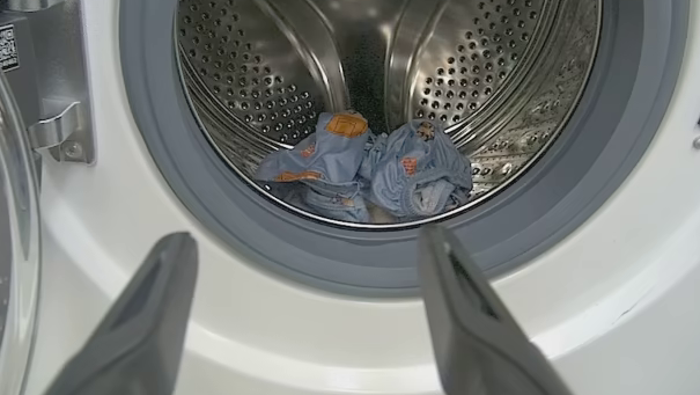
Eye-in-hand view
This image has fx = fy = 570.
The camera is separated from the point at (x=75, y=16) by 28 centimeters.
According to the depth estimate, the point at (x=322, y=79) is 64 centimeters from the camera.
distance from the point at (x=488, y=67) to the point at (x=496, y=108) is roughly 5 centimeters
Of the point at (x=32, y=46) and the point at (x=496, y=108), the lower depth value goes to the point at (x=32, y=46).
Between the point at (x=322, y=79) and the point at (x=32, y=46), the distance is 39 centimeters.
